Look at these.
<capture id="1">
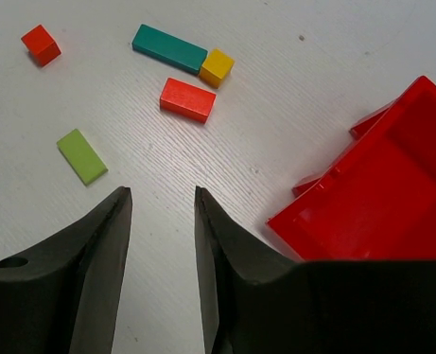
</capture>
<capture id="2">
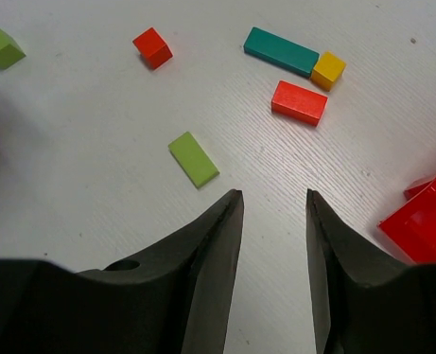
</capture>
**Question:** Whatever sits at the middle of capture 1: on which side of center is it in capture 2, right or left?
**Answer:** right

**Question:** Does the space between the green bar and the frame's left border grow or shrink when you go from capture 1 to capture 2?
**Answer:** grow

